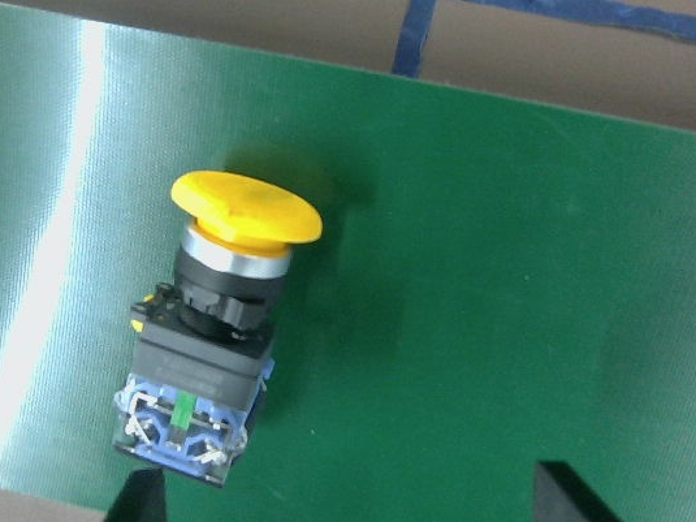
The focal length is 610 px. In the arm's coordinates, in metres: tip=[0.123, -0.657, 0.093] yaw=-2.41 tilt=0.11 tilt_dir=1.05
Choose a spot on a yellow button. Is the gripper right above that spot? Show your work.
Yellow button: pixel (253, 214)
Going straight down, the gripper lands at: (347, 436)
Error right in the picture ≈ -0.021 m
Error up in the picture ≈ 0.070 m
Picture right, in the arm's axes = (cos(yaw), sin(yaw)) = (cos(-2.41), sin(-2.41)) = (-0.744, -0.668)
Picture up, in the arm's axes = (-sin(yaw), cos(yaw)) = (0.668, -0.744)
Move = error right · picture right + error up · picture up = -0.021 · (-0.744, -0.668) + 0.070 · (0.668, -0.744) = (0.062, -0.038) m
Target = tip + move = (0.123, -0.657) + (0.062, -0.038) = (0.185, -0.695) m
Length of the move = √(0.062² + (-0.038)²) = 0.073 m
Lined up (within 0.02 m)? 0.073 ≥ 0.02, so no
